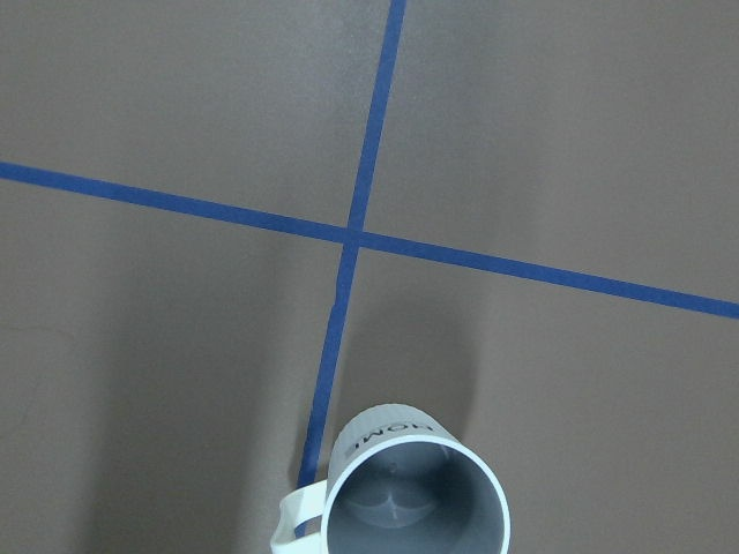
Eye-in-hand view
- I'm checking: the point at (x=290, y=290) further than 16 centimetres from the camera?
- Yes.
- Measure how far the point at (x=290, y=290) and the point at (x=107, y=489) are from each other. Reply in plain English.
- I get 16.0 centimetres.
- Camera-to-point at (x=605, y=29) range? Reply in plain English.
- I'd estimate 35.5 centimetres.
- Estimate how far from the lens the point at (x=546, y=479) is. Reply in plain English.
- 33.6 centimetres.
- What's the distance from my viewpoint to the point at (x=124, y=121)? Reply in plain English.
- About 32.9 centimetres from the camera.
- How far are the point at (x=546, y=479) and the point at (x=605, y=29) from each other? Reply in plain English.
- It's about 29.7 centimetres.
